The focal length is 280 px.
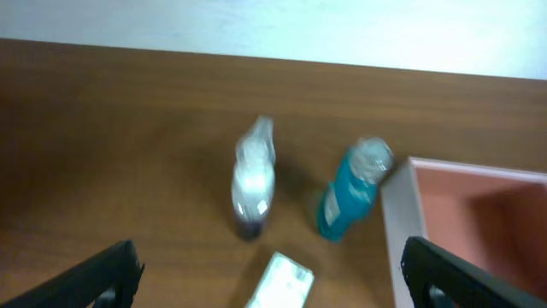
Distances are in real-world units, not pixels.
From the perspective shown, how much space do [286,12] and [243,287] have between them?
45.4cm

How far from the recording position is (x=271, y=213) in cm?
39.6

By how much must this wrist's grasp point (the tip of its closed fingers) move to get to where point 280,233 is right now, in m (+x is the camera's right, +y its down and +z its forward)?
(0.008, 0.075, 0.287)

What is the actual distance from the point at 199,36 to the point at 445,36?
476 millimetres

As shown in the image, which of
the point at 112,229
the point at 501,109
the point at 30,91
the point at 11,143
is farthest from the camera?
the point at 501,109

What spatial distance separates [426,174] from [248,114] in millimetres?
294

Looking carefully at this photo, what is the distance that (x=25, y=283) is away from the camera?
12.95 inches

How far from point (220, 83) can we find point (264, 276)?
1.145ft

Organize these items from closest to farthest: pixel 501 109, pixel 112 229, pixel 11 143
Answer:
pixel 112 229 < pixel 11 143 < pixel 501 109

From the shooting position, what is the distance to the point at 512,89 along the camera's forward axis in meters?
0.574

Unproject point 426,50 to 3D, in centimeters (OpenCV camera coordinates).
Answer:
(30.5, -20.9, 55.4)

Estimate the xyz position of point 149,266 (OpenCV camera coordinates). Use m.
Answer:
(-0.159, 0.141, 0.348)

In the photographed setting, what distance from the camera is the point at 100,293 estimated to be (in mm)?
75

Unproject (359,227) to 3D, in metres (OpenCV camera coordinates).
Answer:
(0.120, 0.103, 0.395)

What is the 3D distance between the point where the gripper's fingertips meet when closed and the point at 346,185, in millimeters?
200

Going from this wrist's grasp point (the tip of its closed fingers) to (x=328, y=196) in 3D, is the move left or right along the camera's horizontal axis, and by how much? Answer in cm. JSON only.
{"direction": "right", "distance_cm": 6.4}

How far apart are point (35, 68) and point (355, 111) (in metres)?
0.600

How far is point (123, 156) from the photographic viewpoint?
1.401ft

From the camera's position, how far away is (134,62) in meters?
0.538

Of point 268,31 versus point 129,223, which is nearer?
point 129,223

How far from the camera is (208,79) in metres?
0.527

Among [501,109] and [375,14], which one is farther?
[501,109]

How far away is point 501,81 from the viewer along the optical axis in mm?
585

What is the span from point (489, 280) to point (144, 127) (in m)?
0.484

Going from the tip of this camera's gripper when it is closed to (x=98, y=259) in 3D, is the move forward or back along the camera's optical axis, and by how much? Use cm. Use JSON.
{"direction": "back", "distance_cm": 1.9}

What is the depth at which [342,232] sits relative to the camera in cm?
35.2

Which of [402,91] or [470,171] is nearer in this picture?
[470,171]
